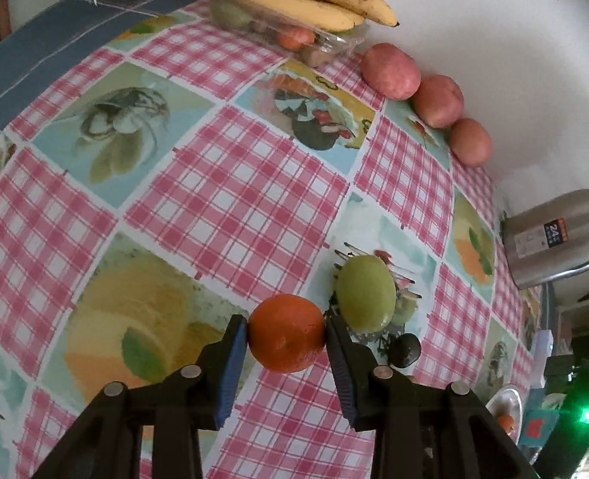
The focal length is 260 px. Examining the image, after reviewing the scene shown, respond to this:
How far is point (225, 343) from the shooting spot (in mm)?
89

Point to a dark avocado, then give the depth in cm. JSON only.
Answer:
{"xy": [406, 350], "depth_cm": 16.6}

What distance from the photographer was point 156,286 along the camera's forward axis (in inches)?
5.27

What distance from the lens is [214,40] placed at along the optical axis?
8.18 inches

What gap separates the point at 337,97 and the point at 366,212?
12.9 cm

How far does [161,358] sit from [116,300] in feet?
0.138

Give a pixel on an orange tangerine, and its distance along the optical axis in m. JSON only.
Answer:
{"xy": [286, 332], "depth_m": 0.106}

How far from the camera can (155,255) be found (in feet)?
0.455

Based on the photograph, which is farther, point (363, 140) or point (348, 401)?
point (363, 140)

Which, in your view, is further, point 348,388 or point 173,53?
point 173,53

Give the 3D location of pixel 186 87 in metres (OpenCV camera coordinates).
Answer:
(-0.087, -0.127, 0.179)

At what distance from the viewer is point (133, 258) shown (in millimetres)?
133

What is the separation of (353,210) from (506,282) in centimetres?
28.9

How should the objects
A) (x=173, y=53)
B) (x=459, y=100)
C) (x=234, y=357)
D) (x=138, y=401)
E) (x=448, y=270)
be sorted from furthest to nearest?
(x=459, y=100) > (x=448, y=270) > (x=173, y=53) > (x=234, y=357) > (x=138, y=401)

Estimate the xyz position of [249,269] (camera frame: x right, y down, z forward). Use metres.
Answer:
(-0.028, 0.018, 0.159)

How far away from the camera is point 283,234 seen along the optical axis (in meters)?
0.175

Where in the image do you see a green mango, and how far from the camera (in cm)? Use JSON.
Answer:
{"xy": [366, 292], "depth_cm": 14.9}

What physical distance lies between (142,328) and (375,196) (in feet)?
0.656

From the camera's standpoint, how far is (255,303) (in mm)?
154

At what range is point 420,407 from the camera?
6.1 centimetres
